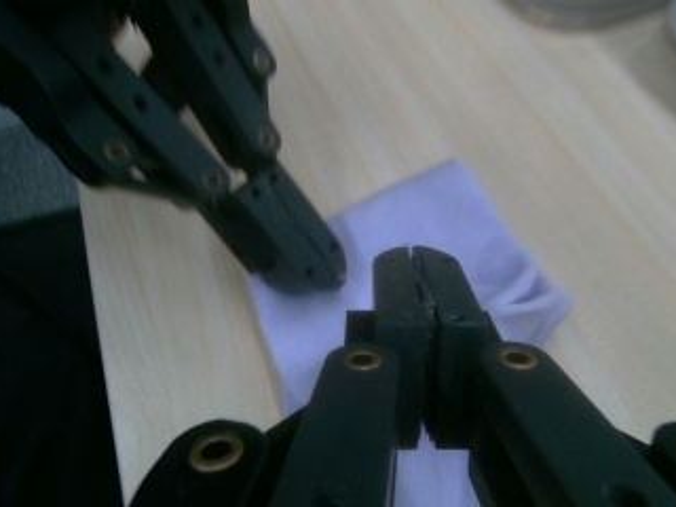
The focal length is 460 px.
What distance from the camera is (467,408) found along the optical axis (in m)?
0.069

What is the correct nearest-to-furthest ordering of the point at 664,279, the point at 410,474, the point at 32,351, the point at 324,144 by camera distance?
the point at 410,474, the point at 664,279, the point at 324,144, the point at 32,351

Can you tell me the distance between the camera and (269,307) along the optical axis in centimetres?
15.2

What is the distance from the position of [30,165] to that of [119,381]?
972 mm

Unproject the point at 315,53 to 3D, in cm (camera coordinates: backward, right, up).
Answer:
(-20.7, -1.0, 9.0)

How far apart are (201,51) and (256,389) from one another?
0.096 metres

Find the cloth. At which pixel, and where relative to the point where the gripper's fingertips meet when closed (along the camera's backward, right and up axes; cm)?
[451,227], offset (-5.2, 2.4, 1.6)

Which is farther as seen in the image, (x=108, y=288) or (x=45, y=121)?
(x=108, y=288)

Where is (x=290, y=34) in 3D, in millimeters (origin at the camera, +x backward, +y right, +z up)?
(-213, -22, 101)

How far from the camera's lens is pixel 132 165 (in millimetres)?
108

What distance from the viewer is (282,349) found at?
14.6cm

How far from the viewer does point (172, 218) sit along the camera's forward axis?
6.73 inches

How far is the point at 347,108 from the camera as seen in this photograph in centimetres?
19.1

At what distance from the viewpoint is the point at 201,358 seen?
0.482 ft

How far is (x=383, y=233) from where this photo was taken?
164mm

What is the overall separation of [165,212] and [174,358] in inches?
2.17

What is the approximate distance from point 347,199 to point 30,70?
0.102m

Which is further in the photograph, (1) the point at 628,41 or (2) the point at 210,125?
(1) the point at 628,41
